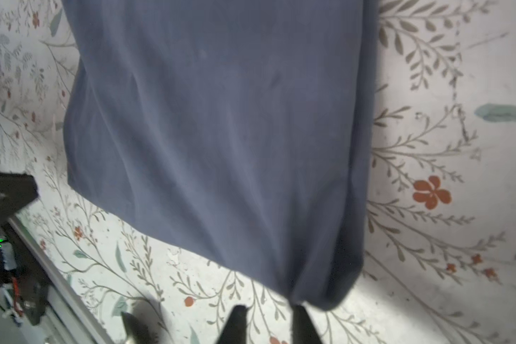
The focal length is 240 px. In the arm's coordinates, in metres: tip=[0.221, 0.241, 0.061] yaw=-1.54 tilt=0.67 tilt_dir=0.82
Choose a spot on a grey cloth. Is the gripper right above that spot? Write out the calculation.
Grey cloth: pixel (218, 123)
Spot straight below the gripper: (306, 277)
Gap right in the image ≈ -0.047 m
Gap up in the image ≈ 0.083 m
Image right, in the arm's axes = (cos(yaw), sin(yaw)) = (cos(-1.54), sin(-1.54)) = (0.031, -1.000)
Image up, in the arm's axes = (-sin(yaw), cos(yaw)) = (1.000, 0.031)
Move = gap right × image right + gap up × image up = -0.047 × (0.031, -1.000) + 0.083 × (1.000, 0.031) = (0.082, 0.050) m
New position = tip + move = (0.221, 0.241) + (0.082, 0.050) = (0.303, 0.291) m
Length of the move = √(0.082² + 0.050²) = 0.096 m
Lined up (within 0.02 m)? 0.096 ≥ 0.02, so no
